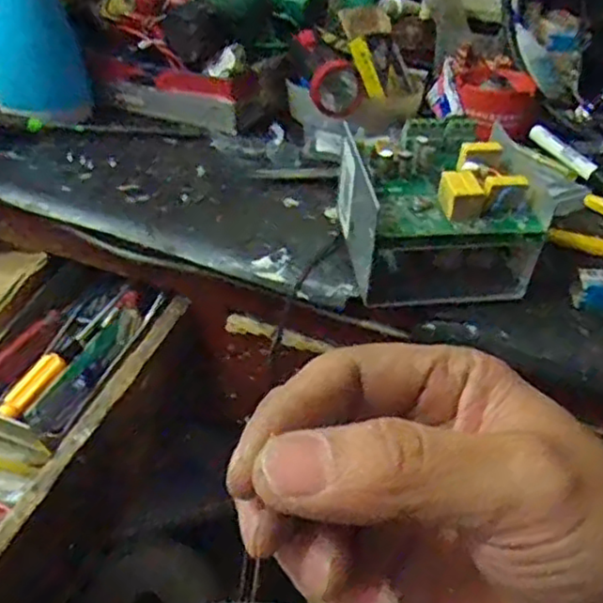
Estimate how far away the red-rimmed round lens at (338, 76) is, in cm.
59.4
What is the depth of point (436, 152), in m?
0.41
